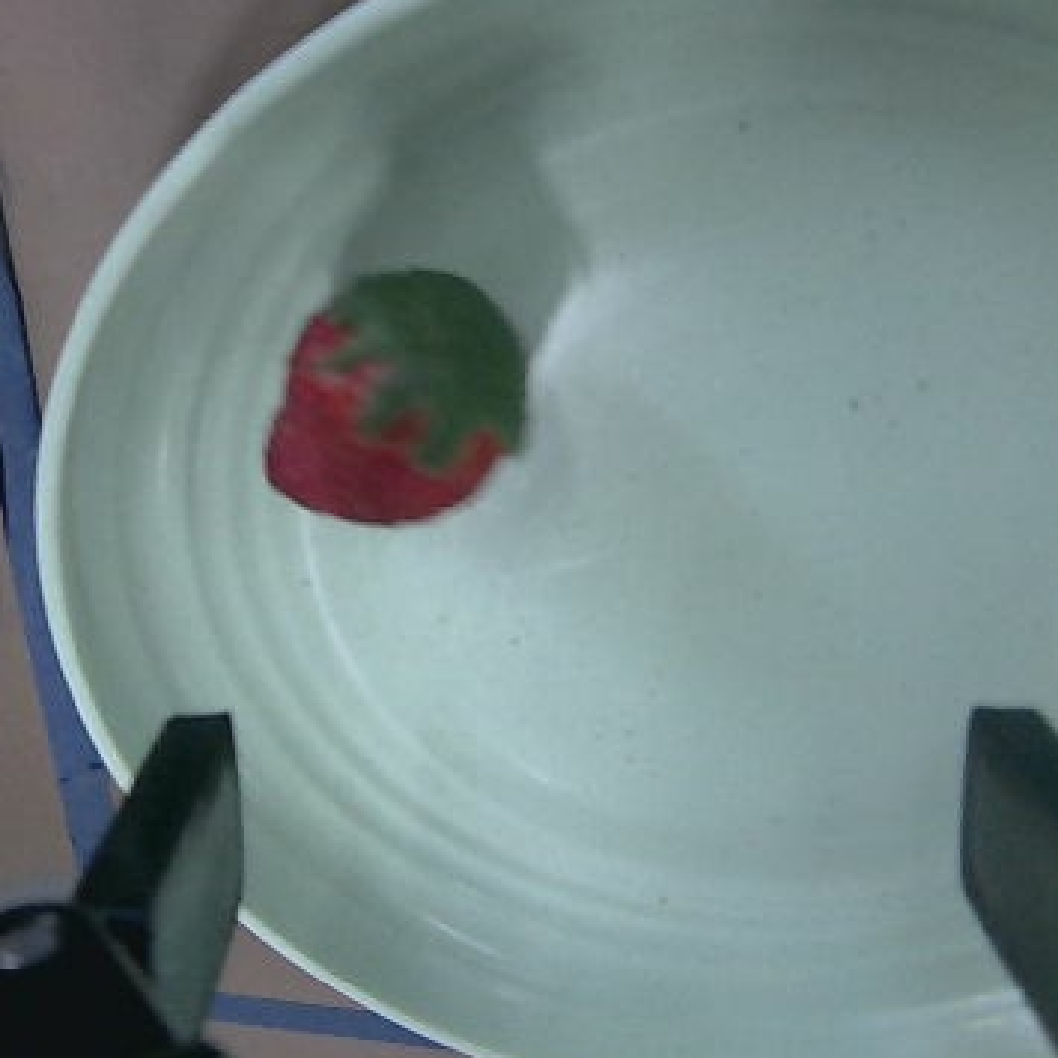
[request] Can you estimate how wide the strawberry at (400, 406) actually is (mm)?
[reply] 32 mm
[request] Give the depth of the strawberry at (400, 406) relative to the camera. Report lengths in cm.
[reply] 17.1 cm
